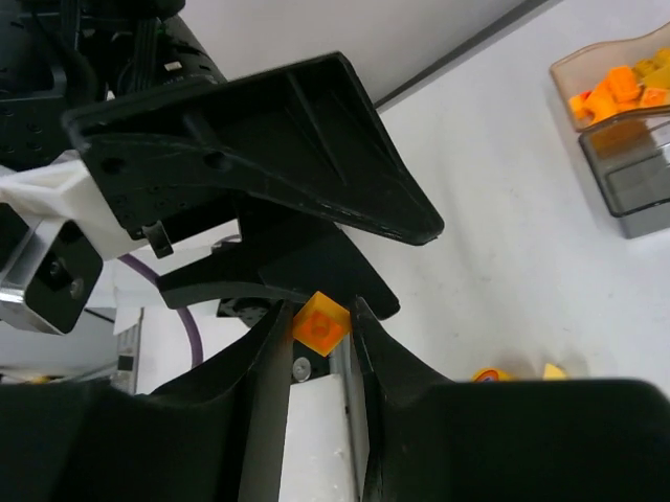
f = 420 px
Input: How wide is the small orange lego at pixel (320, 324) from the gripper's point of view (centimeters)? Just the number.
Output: 1.8
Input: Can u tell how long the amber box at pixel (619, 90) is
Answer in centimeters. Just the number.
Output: 3.6
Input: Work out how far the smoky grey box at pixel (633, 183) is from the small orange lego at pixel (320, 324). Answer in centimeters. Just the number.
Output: 34.9
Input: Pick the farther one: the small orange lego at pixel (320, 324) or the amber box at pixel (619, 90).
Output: amber box
